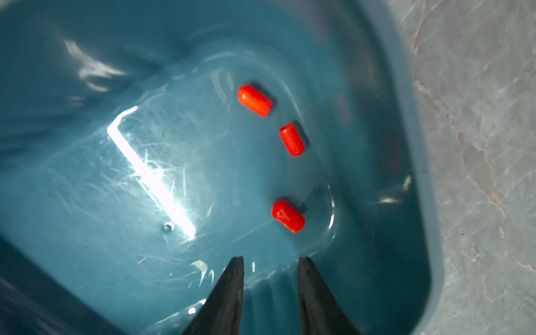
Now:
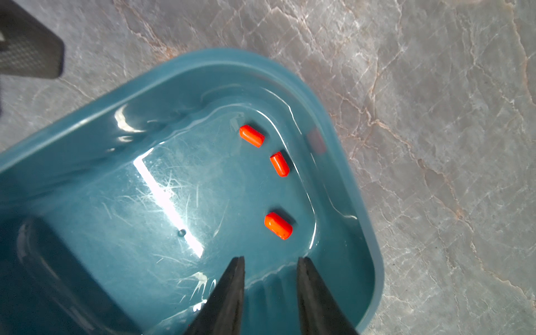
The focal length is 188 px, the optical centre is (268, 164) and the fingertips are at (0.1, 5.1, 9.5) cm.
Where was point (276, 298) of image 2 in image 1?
[284, 295]
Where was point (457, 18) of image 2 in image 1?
out of view
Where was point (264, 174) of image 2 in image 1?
[271, 153]
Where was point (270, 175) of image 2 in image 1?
[279, 154]
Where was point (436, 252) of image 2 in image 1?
[462, 239]
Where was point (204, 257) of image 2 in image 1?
[197, 254]
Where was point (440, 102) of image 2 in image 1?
[496, 59]
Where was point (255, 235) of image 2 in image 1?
[259, 228]
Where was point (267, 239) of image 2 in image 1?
[274, 233]
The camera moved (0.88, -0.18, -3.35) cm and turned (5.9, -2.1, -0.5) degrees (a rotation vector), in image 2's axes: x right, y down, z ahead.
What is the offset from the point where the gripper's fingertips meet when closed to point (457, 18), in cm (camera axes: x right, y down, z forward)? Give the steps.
Match in image 1: out of view, so can't triangulate
Estimated depth ≈ 13.6 cm
Right of the camera ≈ 13.8 cm
Down from the camera ≈ -9.9 cm
From the fingertips = (right, down, depth) − fingertips = (13.8, -9.9, 13.6) − (0.1, 5.1, 9.5) = (13.7, -15.0, 4.1) cm
Would closing now pinch that exact spot? no
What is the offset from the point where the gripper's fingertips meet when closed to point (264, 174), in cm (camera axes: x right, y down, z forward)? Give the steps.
Match in image 1: (271, 153)
Lens distortion: small
With the camera's turn undone = (271, 153) rotated by (-5.9, 2.1, 0.5) degrees = (278, 172)
Shift in x = 278 − 264 = 14 px
Pixels from centre = 278 − 268 = 10 px
Depth = (focal length × move right − pixels from centre × move ahead) / shift = (188 × 0.88 − 10 × (-3.35)) / 14 = (165.44 − (-33.5)) / 14 = 198.94 / 14 = 14.2 cm
Right of the camera = (x − centre x) × depth / focal length = (264 − 268) × 14.2 / 188 = -0.3 cm
Down from the camera = (y − centre y) × depth / focal length = (174 − 164) × 14.2 / 188 = 0.8 cm
From the fingertips = (right, down, depth) − fingertips = (-0.3, 0.8, 14.2) − (0.1, 5.1, 9.5) = (-0.4, -4.3, 4.7) cm
Would closing now pinch that exact spot? no
